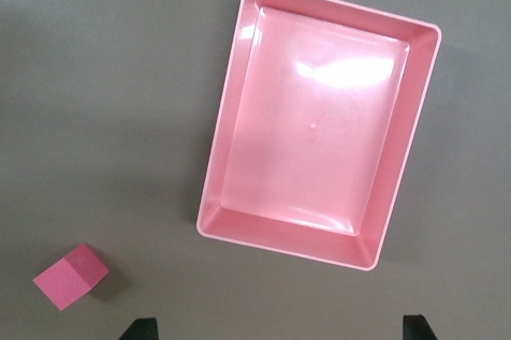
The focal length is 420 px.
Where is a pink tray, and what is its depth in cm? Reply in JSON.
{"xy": [329, 75], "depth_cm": 59.4}
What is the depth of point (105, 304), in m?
0.661
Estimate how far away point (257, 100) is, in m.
0.601
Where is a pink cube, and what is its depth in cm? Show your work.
Location: (81, 270)
Edges: (59, 259), (84, 293)
Size in the image = sqrt((84 - 59)**2 + (293 - 259)**2) = 42 px
True size ~ 6.0 cm
Depth = focal length * true size / size in the image = 420 * 6.0 / 42 = 60.0 cm
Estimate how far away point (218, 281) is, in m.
0.656
